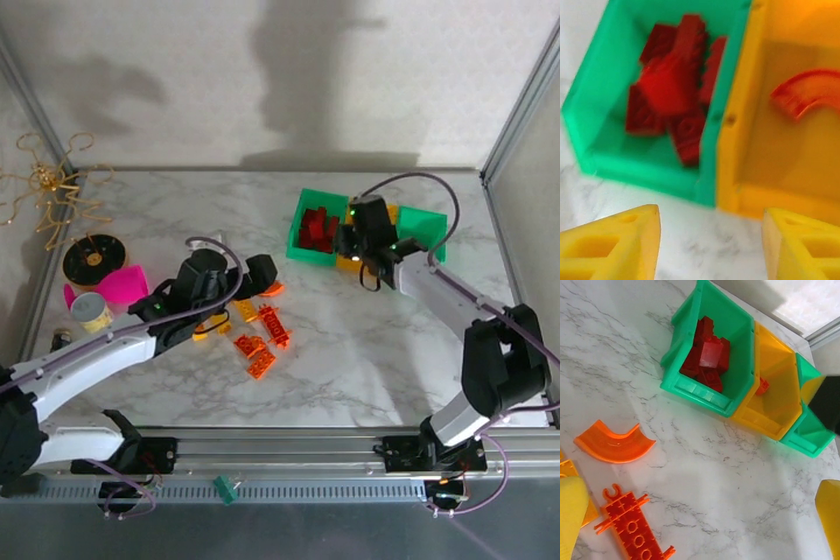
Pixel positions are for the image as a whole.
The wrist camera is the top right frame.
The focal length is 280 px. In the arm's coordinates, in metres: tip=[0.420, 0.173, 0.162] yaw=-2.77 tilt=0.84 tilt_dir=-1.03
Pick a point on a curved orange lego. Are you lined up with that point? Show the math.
Curved orange lego: pixel (824, 92)
Going straight down, the gripper lands at: (746, 225)
Offset right in the picture ≈ 0.073 m
Offset up in the picture ≈ 0.105 m
Picture right, in the arm's axes = (cos(yaw), sin(yaw)) = (cos(-2.77), sin(-2.77)) = (-0.932, -0.363)
Picture up, in the arm's axes = (-sin(yaw), cos(yaw)) = (0.363, -0.932)
Move = offset right × picture right + offset up × picture up = 0.073 × (-0.932, -0.363) + 0.105 × (0.363, -0.932) = (-0.030, -0.124) m
Target = tip + move = (0.420, 0.173) + (-0.030, -0.124) = (0.390, 0.049) m
Length of the move = √((-0.030)² + (-0.124)²) = 0.128 m
Lined up (within 0.02 m)? 0.128 ≥ 0.02, so no
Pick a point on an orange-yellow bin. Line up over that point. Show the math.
Orange-yellow bin: pixel (815, 171)
Going straight down, the gripper lands at: (746, 225)
Offset right in the picture ≈ 0.059 m
Offset up in the picture ≈ 0.040 m
Picture right, in the arm's axes = (cos(yaw), sin(yaw)) = (cos(-2.77), sin(-2.77)) = (-0.932, -0.363)
Picture up, in the arm's axes = (-sin(yaw), cos(yaw)) = (0.363, -0.932)
Move = offset right × picture right + offset up × picture up = 0.059 × (-0.932, -0.363) + 0.040 × (0.363, -0.932) = (-0.040, -0.059) m
Target = tip + move = (0.420, 0.173) + (-0.040, -0.059) = (0.380, 0.114) m
Length of the move = √((-0.040)² + (-0.059)²) = 0.071 m
Lined up before the move (within 0.02 m)? 0.071 ≥ 0.02, so no
